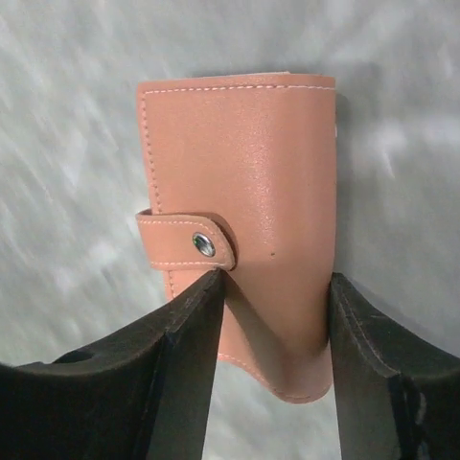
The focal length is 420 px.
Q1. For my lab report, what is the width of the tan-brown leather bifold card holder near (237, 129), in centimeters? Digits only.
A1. 7.0

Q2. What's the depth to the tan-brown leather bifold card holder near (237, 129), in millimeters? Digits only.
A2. 129

